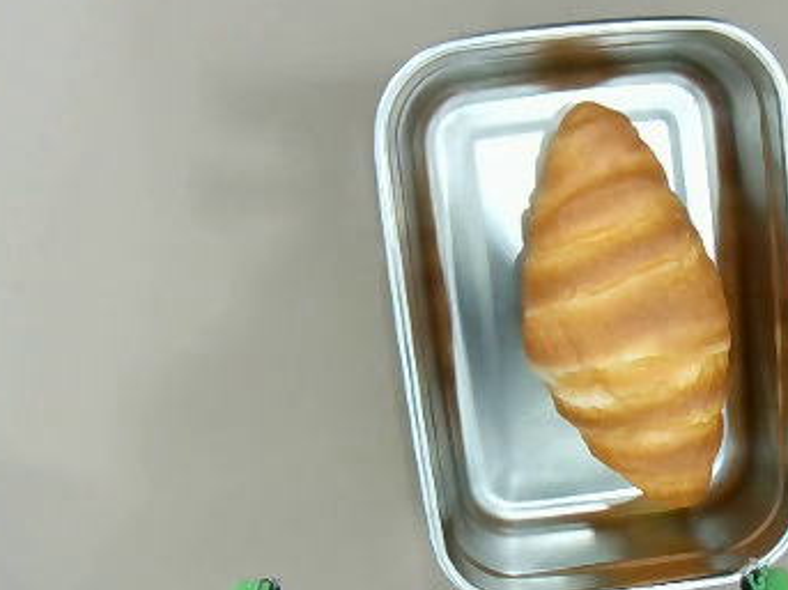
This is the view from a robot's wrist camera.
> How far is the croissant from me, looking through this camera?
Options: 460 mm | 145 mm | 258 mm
258 mm
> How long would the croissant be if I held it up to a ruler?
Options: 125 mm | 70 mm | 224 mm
125 mm
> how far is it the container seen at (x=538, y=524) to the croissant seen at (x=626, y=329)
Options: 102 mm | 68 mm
102 mm
